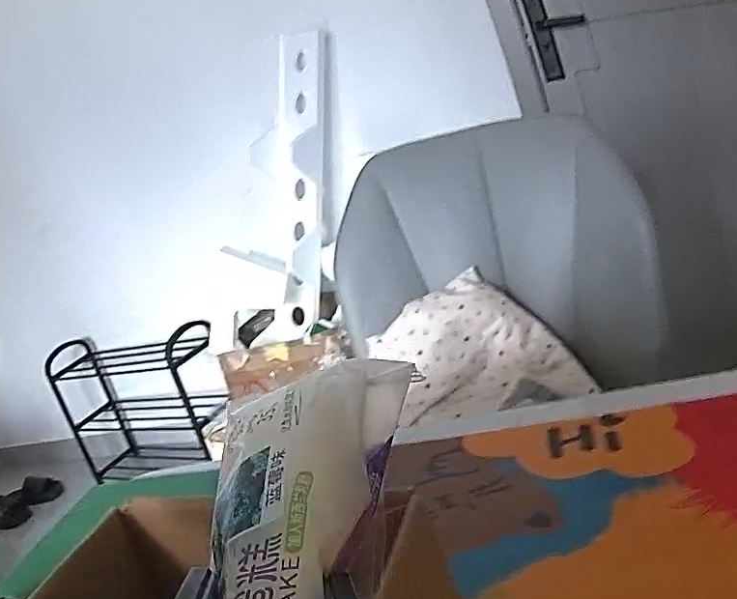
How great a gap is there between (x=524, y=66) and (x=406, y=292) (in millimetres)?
1016

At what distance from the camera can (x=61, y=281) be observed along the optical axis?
2402mm

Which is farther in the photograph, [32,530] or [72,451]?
[72,451]

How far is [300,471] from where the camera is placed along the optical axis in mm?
138

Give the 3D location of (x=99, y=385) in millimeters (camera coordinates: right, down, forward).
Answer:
(-974, 301, 2485)

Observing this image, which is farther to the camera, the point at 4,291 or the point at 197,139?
the point at 4,291

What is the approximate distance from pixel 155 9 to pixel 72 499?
5.492ft

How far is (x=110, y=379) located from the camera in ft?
8.201

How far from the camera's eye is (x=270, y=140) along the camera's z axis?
195.8 centimetres

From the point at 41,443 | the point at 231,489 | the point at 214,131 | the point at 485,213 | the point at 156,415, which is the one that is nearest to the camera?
the point at 231,489

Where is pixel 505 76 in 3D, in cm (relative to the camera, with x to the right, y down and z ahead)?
(37.3, -59.8, 184.5)

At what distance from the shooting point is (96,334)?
2.434 m

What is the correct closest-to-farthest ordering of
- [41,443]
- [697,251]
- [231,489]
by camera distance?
[231,489], [697,251], [41,443]

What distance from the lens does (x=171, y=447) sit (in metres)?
2.414

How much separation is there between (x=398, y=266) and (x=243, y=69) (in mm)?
1164

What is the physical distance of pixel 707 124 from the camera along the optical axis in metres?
1.741

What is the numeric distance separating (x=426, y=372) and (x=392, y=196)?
0.950 feet

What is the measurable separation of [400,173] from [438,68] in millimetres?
883

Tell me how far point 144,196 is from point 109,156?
181 millimetres

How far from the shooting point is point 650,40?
1.711 m

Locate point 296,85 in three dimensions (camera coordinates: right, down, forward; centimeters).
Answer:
(-18.6, -59.6, 193.4)

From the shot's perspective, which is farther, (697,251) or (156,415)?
(156,415)

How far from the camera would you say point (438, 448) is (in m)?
0.524
